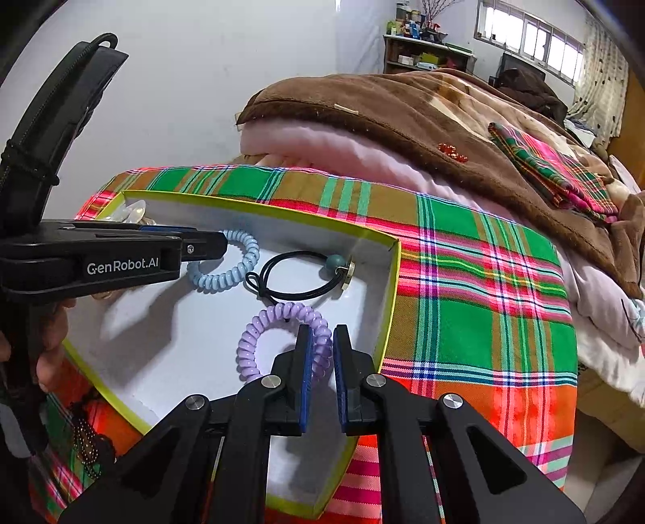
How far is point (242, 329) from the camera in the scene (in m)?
0.14

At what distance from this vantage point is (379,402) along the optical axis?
6.8cm

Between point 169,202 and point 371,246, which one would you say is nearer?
point 371,246

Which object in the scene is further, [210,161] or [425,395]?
[210,161]

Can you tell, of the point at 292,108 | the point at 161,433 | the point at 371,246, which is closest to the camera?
the point at 161,433

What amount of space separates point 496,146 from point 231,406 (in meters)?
0.60

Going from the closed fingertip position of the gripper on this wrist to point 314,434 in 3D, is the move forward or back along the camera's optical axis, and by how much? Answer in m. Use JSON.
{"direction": "back", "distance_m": 0.023}

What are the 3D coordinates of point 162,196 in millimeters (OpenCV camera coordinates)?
(-142, -67, 183)

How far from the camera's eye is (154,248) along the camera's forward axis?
0.07 metres

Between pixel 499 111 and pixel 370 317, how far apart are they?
2.900 feet

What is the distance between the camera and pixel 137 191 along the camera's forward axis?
190mm

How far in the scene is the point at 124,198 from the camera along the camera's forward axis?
19.9cm

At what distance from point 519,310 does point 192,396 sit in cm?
20.4

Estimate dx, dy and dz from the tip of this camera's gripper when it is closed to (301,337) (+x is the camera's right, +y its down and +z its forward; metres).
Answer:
(-0.009, -0.007, -0.024)

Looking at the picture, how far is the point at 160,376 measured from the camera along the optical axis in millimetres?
122

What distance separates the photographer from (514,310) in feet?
0.46

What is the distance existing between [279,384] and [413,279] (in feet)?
0.39

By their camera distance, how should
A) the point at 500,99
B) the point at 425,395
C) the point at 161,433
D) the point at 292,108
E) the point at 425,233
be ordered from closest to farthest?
the point at 161,433 < the point at 425,395 < the point at 425,233 < the point at 292,108 < the point at 500,99

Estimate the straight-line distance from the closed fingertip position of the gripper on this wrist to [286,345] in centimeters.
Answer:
2.2

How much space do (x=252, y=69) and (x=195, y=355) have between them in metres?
1.19

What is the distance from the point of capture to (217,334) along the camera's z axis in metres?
0.14

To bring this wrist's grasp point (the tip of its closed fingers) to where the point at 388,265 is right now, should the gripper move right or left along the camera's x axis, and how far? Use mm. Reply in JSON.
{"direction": "right", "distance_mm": 40}

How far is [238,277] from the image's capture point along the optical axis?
0.516ft

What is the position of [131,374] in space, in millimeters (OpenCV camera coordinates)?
(-127, 70, 120)

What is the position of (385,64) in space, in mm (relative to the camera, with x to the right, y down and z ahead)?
(546, -1741, 1496)

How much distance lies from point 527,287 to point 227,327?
0.23m

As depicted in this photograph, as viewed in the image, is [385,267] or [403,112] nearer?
[385,267]
